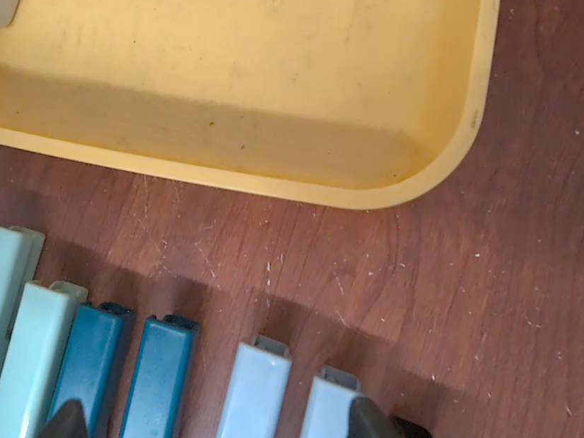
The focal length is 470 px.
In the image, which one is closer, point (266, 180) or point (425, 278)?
point (266, 180)

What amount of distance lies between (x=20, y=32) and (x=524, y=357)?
35.5 cm

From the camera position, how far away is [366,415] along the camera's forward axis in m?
0.091

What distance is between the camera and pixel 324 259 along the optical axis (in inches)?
10.87

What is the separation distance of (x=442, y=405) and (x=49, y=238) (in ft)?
0.788

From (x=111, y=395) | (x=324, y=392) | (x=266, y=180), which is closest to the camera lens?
(x=266, y=180)

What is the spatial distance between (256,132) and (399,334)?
0.131 meters

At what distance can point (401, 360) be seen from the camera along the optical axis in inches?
10.60

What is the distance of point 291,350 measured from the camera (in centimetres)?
27.2

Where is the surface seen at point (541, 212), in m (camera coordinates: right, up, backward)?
(0.129, 0.005, -0.273)

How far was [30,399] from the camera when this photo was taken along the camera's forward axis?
24.5 cm

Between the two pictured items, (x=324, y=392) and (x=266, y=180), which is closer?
(x=266, y=180)

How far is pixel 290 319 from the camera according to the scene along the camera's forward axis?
10.76 inches

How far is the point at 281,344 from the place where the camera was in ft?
0.880

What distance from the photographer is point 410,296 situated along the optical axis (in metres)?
0.272

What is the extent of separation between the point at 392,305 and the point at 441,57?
0.130 metres

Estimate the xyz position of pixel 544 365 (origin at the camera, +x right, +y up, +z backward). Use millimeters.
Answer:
(122, -65, -266)

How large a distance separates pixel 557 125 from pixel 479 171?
0.047 meters

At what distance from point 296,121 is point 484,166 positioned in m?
0.105

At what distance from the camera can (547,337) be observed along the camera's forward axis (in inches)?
10.51

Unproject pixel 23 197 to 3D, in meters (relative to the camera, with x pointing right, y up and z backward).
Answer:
(-0.175, 0.013, -0.287)

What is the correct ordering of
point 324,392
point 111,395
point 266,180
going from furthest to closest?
1. point 111,395
2. point 324,392
3. point 266,180
